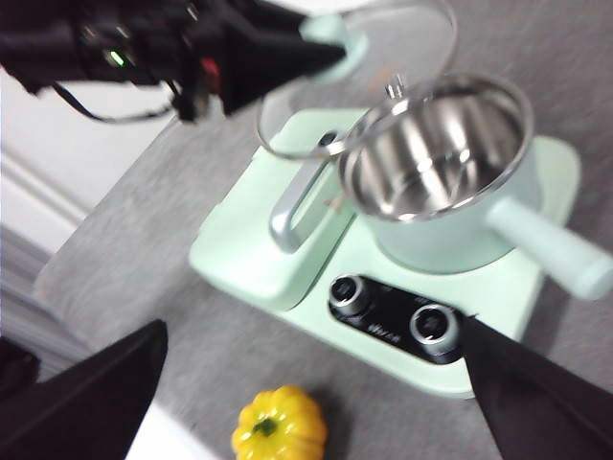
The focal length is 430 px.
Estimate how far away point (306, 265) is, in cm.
42.0
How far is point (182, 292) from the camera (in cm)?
60.5
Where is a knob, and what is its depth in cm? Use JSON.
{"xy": [435, 330], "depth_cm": 32.8}
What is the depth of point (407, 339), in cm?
35.0
